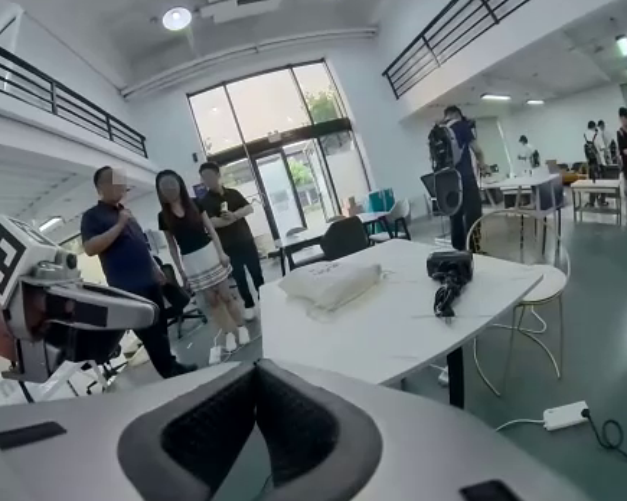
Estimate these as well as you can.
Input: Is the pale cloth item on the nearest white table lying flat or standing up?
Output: Lying flat
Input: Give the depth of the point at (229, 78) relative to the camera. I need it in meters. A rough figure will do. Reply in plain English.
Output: Depth: 4.2 m.
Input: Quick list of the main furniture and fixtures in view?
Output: Tables, chairs, railings, large window, ceiling lights
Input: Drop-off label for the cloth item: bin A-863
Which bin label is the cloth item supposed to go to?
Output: Bin A-863
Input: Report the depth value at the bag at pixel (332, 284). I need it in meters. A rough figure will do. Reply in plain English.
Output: Roughly 0.6 m.
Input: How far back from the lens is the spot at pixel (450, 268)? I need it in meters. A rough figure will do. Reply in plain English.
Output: Around 0.5 m.
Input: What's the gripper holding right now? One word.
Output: Nothing
